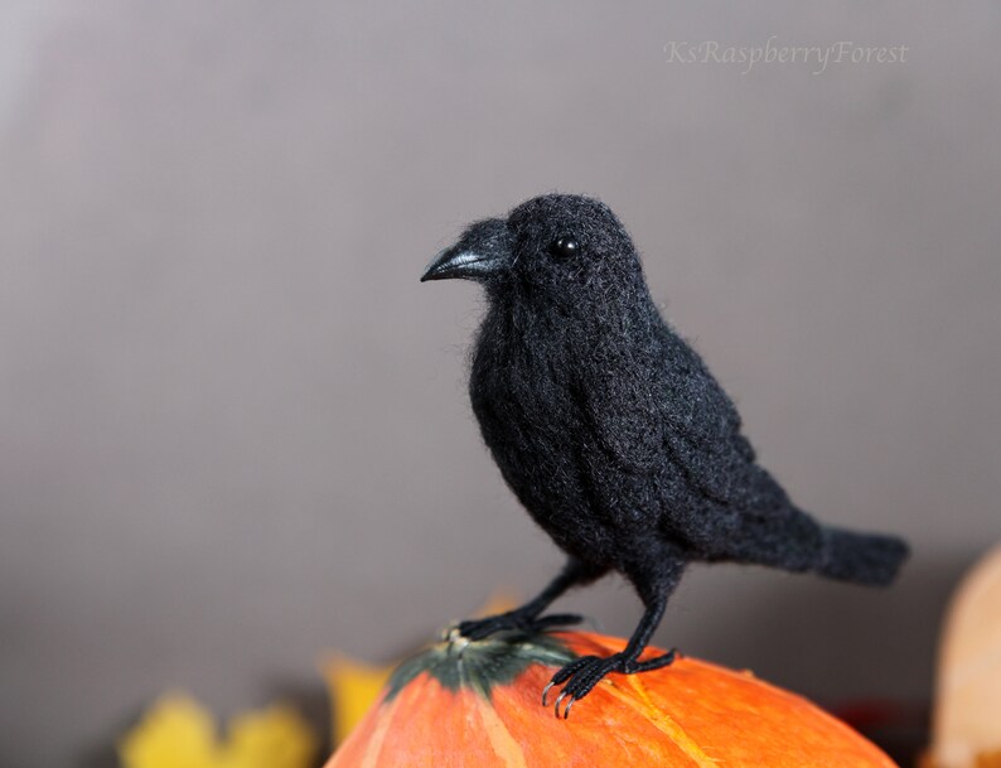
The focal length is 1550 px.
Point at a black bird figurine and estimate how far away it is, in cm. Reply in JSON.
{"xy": [618, 429], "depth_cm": 32.0}
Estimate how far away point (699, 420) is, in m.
0.33
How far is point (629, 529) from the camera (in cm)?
33.5
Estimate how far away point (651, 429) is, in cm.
32.5
